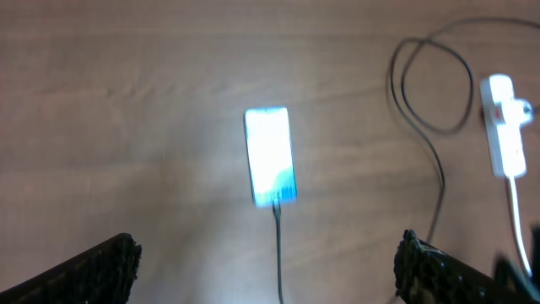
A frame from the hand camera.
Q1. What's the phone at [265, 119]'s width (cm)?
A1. 7.6 cm

